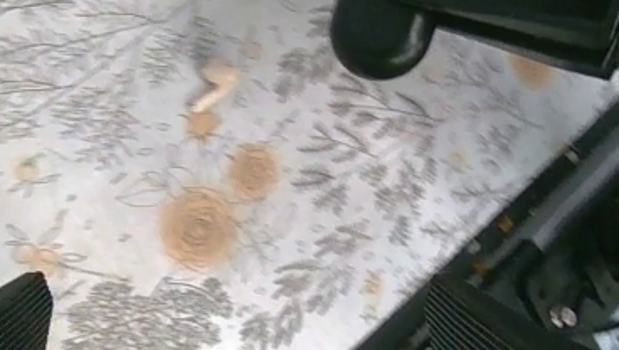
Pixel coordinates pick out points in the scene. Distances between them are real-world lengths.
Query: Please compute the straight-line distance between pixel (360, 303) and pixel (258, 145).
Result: 10.7 cm
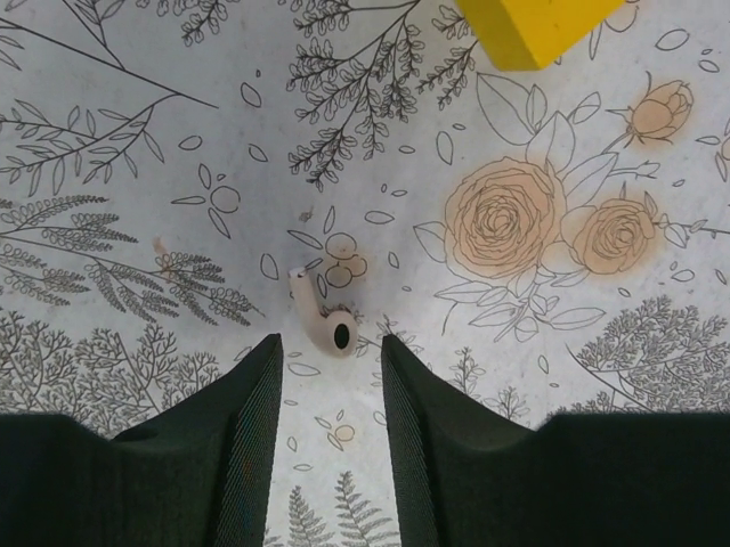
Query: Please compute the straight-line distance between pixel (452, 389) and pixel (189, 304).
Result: 8.8 cm
